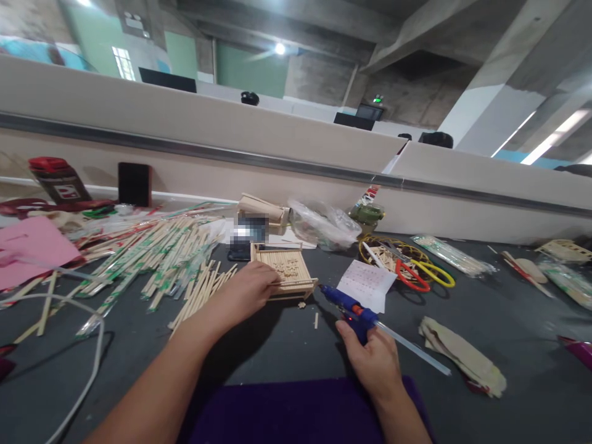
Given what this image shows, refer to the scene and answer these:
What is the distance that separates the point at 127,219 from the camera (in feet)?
1.850

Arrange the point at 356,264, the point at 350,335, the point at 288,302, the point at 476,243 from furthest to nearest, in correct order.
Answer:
the point at 476,243 → the point at 356,264 → the point at 288,302 → the point at 350,335

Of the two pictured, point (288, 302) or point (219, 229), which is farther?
point (219, 229)

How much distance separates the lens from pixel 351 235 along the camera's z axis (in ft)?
1.748

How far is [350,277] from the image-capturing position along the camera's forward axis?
0.473 meters

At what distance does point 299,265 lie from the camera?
0.425 metres

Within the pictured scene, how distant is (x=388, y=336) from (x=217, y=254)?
16.05 inches

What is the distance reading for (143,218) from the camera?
577 millimetres

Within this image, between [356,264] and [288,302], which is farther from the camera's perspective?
[356,264]

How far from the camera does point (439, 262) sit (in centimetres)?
60.2

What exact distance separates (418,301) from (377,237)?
25.0cm

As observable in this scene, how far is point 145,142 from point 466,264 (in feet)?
3.273

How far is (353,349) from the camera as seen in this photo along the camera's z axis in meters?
0.259

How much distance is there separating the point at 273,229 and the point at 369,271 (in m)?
0.309

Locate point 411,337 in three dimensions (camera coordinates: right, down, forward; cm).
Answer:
(21.7, 29.0, 35.6)

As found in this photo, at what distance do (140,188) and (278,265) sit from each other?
20.23 inches

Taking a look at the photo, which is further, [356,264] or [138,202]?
[138,202]

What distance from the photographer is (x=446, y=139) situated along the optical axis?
0.998 metres

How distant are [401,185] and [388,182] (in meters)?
0.046

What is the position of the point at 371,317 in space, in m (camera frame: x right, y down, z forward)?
(0.099, 0.165, 0.250)

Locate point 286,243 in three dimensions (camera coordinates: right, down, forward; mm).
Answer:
(-27, 82, 559)

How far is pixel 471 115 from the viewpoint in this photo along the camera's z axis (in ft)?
5.560

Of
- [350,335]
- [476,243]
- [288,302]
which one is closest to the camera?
[350,335]
